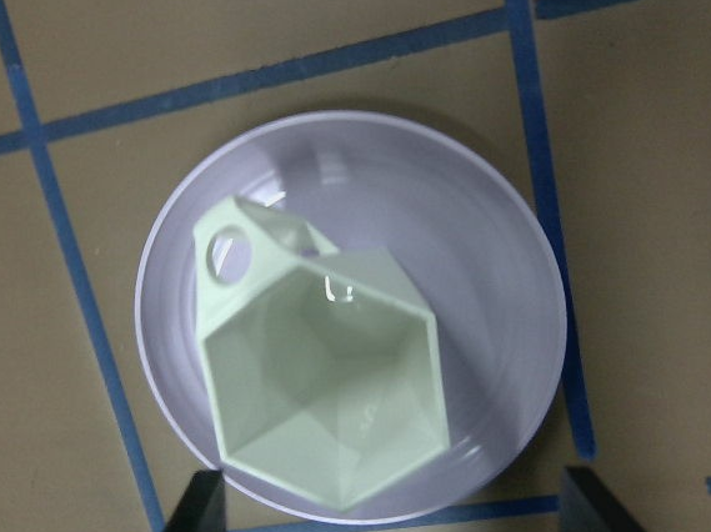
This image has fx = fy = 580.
depth from camera for the pale lavender plate @ column 472, row 219
Measure in millimetres. Tell me briefly. -> Measured from the camera, the pale lavender plate @ column 472, row 219 is 263 millimetres away.
What's the distance from my viewpoint to the surface at column 471, row 520? Measure in millimetres. Tell me briefly. -> The z-distance from the camera to the surface at column 471, row 520 is 307 millimetres.
What's the z-distance of the surface at column 396, row 176 from the camera? Measure in millimetres. Tell me briefly. -> The range from the camera to the surface at column 396, row 176 is 266 millimetres.
